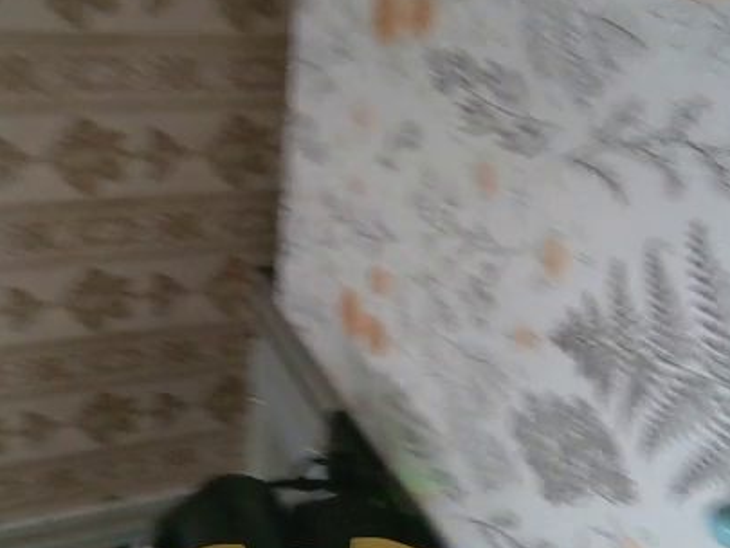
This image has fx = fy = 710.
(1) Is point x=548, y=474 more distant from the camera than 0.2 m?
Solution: yes
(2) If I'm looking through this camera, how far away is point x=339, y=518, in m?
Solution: 0.436 m
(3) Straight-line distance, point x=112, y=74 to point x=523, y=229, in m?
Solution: 0.403 m
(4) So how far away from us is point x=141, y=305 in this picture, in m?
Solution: 0.676 m
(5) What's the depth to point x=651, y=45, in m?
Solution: 0.259 m
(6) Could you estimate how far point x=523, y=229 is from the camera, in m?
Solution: 0.329 m
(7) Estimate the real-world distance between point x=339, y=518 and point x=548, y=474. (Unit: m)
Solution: 0.159 m
